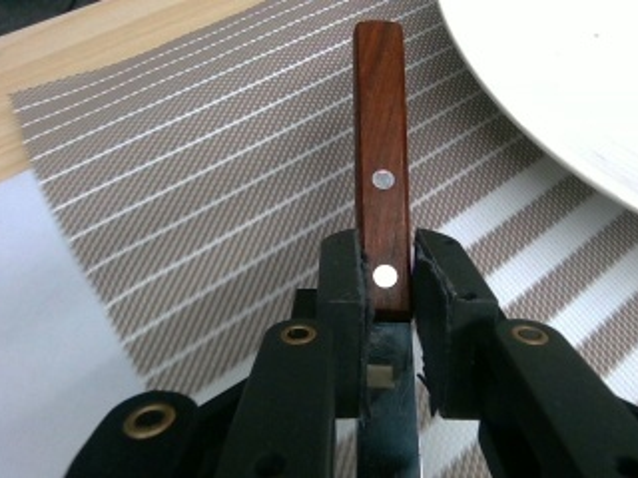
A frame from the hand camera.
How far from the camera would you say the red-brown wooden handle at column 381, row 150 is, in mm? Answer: 102
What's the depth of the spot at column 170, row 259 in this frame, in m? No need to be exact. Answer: 0.14
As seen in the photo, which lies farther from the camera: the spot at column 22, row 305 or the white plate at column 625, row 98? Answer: white plate at column 625, row 98
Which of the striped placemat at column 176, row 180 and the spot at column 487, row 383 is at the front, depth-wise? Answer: spot at column 487, row 383
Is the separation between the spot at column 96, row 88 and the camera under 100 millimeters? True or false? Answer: false
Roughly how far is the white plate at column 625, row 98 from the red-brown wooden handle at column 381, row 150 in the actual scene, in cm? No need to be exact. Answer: 13
